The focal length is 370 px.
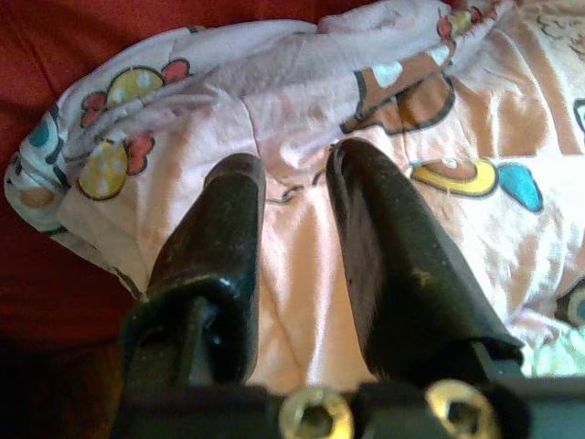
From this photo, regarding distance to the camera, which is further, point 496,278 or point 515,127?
point 515,127

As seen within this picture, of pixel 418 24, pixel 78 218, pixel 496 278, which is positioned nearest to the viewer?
pixel 496 278

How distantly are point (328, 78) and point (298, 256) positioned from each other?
0.663 ft

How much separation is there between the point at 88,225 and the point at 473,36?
524 millimetres

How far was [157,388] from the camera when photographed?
0.065 metres

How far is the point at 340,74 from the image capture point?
37.9cm

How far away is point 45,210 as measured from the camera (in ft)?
1.260

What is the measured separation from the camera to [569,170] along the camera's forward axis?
1.044 feet

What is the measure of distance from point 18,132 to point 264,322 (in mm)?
327

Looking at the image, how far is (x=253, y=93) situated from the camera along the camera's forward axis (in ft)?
1.204

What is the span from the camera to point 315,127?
1.208 feet

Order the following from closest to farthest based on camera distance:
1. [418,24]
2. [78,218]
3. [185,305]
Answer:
[185,305] < [78,218] < [418,24]

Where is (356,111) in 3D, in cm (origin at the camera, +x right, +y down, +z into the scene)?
(7.2, -11.2, 38.8)

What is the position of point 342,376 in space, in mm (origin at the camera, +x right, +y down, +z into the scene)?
(34, 100, 231)

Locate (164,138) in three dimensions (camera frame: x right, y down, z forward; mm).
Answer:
(-113, -71, 334)

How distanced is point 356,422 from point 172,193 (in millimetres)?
280

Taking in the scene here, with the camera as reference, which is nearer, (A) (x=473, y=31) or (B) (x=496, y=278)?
(B) (x=496, y=278)

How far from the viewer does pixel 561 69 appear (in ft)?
1.527

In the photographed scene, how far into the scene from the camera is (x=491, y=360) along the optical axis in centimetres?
6.8

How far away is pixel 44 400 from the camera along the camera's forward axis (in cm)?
74.9

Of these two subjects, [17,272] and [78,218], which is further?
[17,272]

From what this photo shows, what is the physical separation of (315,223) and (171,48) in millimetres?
250

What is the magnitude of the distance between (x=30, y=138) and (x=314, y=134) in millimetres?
278
